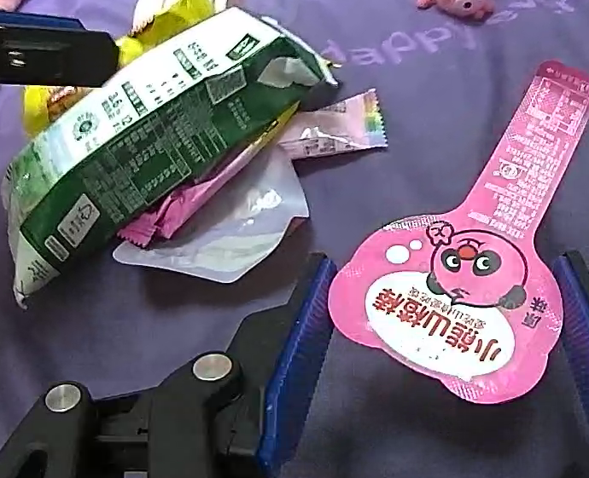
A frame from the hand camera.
Judging by eye, the surface at 413,367 is 10.5cm from the camera.
Between the surface at 416,354 and the surface at 417,184, the distance is 11.5cm.
Comparing how far the surface at 52,180 and the surface at 332,13 are from the camera, the nearer is the surface at 52,180.
Seen from the camera, the surface at 43,190 lies at a depth of 18.9cm.
Relative to the surface at 416,354, the surface at 417,184 is further back by 10.2cm.
